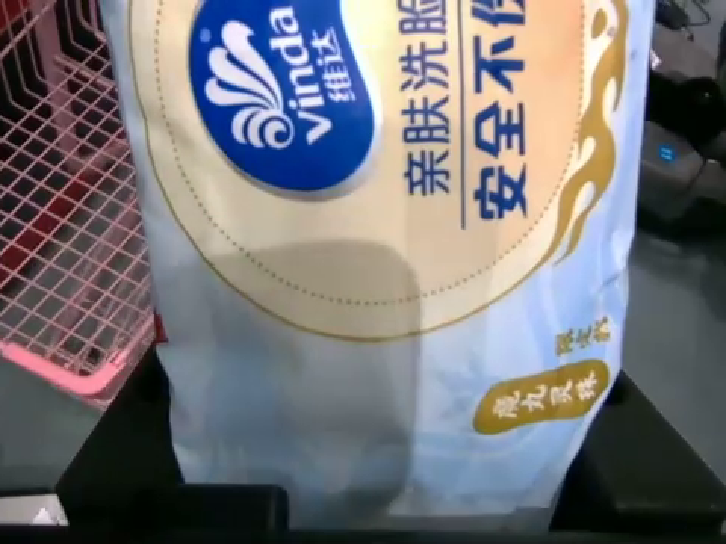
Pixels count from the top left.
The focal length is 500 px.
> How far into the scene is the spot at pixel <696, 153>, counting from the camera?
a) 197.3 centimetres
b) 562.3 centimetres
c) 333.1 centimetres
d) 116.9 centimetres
d
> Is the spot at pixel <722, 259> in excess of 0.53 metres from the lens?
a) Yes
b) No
a
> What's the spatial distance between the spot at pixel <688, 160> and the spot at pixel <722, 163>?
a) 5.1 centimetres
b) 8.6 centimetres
b
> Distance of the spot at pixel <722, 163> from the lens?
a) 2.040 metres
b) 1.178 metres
b
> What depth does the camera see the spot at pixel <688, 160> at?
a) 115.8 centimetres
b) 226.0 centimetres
a
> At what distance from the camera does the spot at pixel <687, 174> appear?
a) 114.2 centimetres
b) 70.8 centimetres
a
